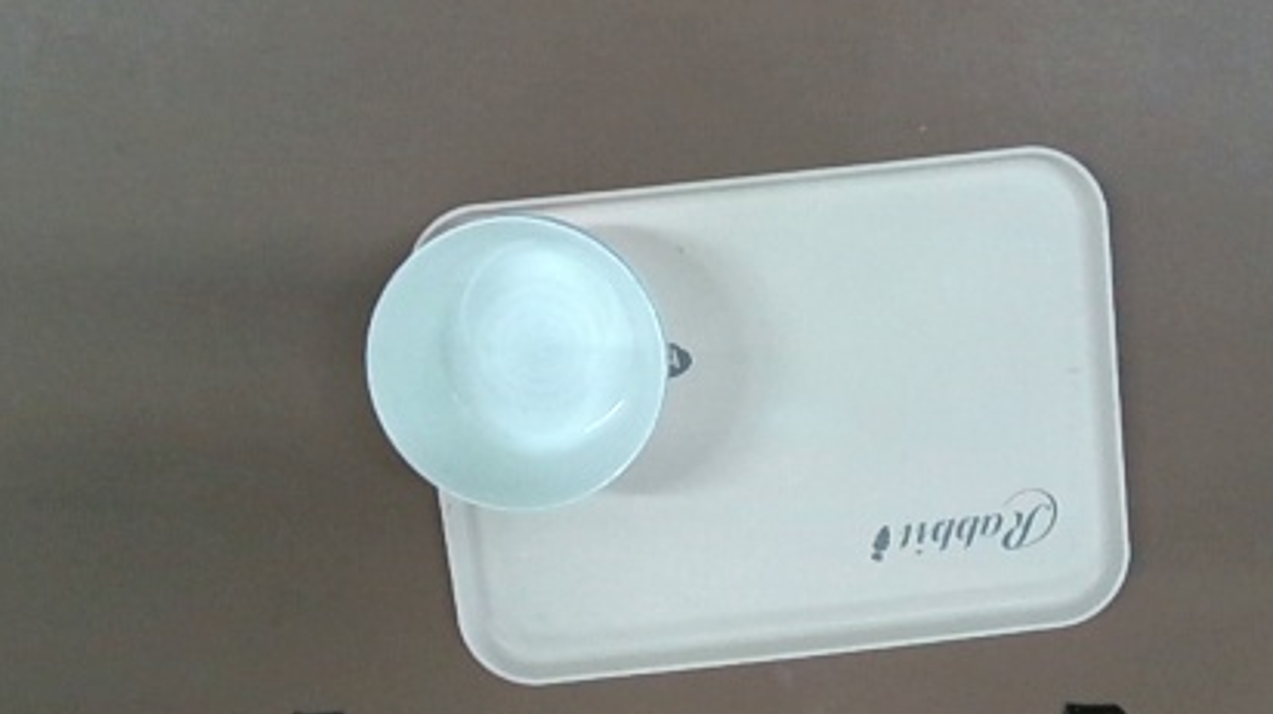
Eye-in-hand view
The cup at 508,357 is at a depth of 51.6 cm.
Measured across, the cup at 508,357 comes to 11.8 cm.
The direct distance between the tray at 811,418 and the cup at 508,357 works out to 13.5 cm.
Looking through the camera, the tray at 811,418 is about 53.7 cm away.
